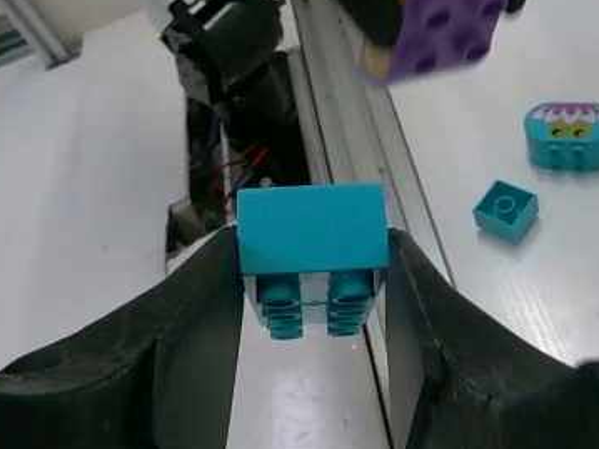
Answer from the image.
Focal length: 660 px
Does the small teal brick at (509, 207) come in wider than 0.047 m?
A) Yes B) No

B)

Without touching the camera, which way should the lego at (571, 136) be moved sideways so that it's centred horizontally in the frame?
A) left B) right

A)

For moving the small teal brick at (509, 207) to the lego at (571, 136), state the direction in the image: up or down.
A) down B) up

B)

